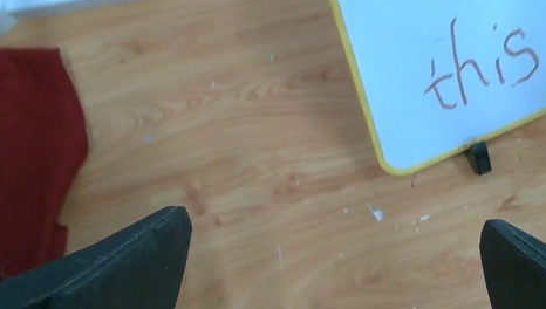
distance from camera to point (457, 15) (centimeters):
36.0
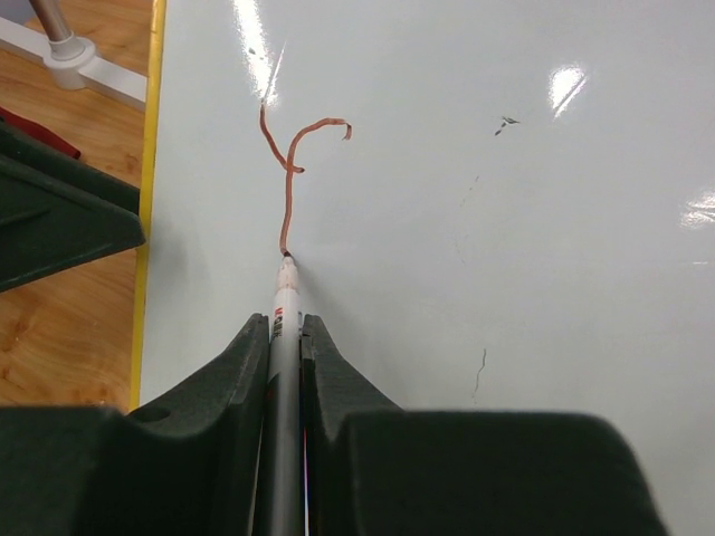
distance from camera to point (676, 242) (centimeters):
16.1
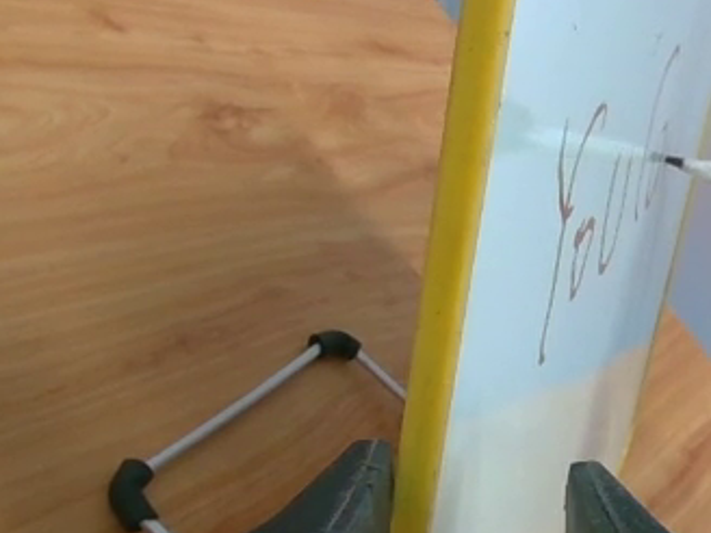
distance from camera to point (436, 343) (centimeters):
13.8
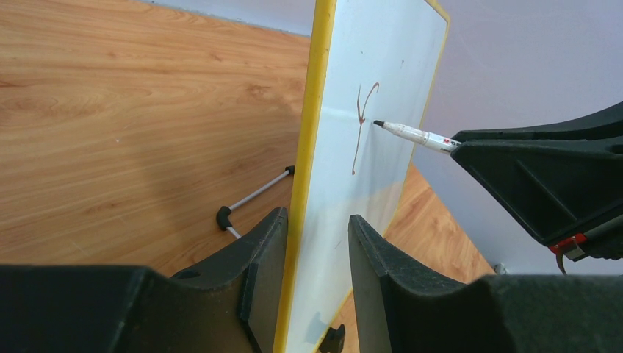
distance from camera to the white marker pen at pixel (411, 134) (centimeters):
20.2
